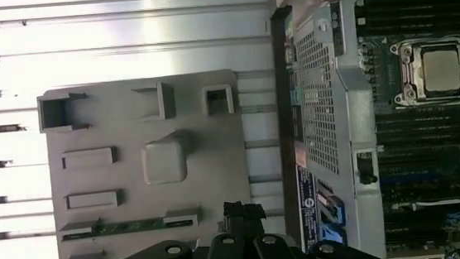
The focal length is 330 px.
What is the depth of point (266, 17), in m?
0.378
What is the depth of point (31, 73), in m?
0.372
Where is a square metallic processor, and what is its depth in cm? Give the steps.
Location: (443, 69)
Opposite edges: (442, 50), (442, 91)
Apparent span = 91 - 50 = 41 px
Actual span: about 4.4 cm
Distance from the camera = focal length * actual span / apparent span = 330 * 4.4 / 41 = 35.4 cm
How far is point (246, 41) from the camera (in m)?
0.377
